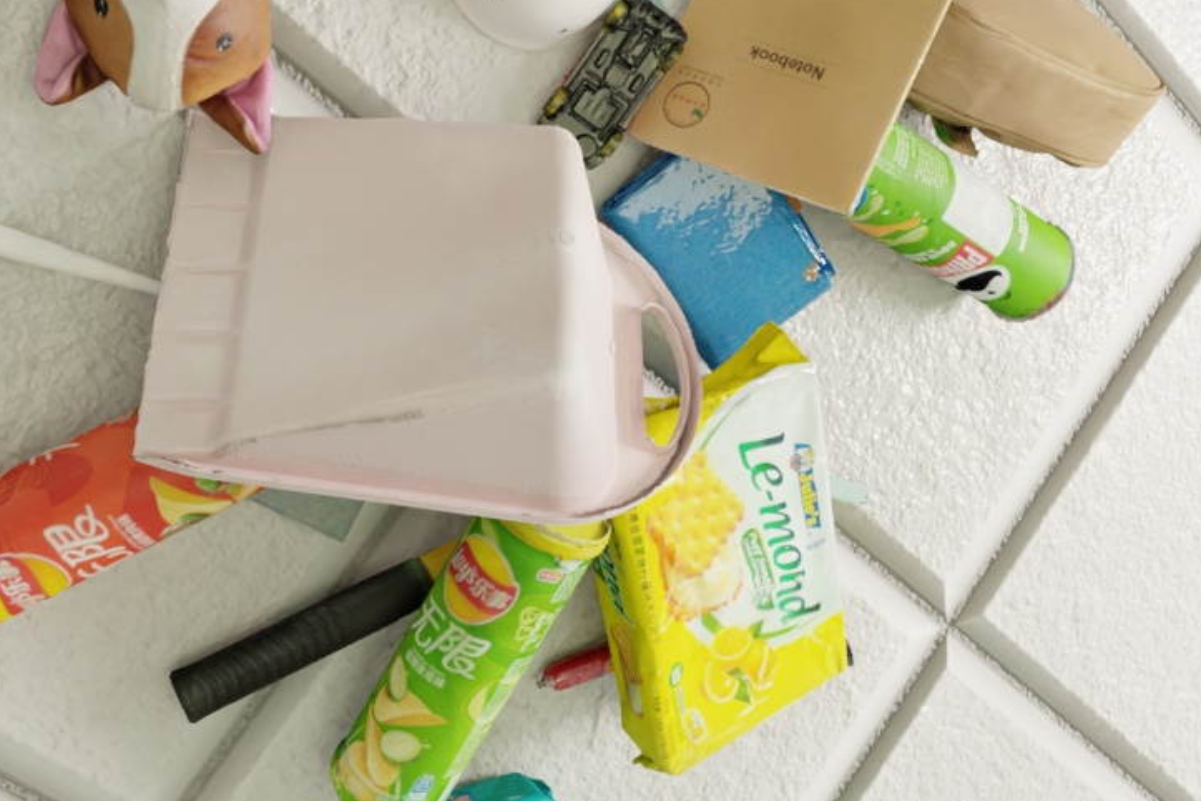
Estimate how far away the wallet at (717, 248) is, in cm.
93.4
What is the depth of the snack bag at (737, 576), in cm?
90.5
